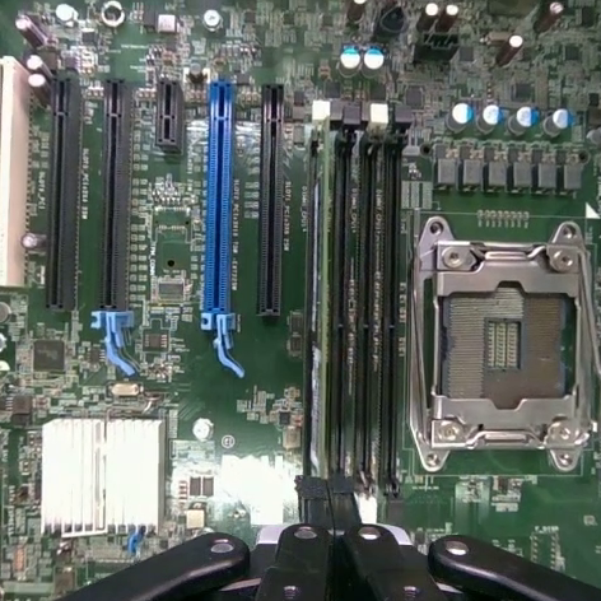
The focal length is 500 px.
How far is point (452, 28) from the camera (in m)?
0.206
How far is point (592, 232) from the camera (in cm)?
21.0
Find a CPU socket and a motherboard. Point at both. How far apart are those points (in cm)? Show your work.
CPU socket: pixel (504, 376), depth ≈ 20.4 cm
Motherboard: pixel (374, 240), depth ≈ 20.4 cm
Gap in the image plane ≈ 7.7 cm
Depth gap = 20.4 − 20.4 = 0.0 cm
Total distance = √(gap in the image plane² + depth gap²) = √(7.7² + 0.0²) = 7.7 cm
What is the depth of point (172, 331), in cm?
20.1
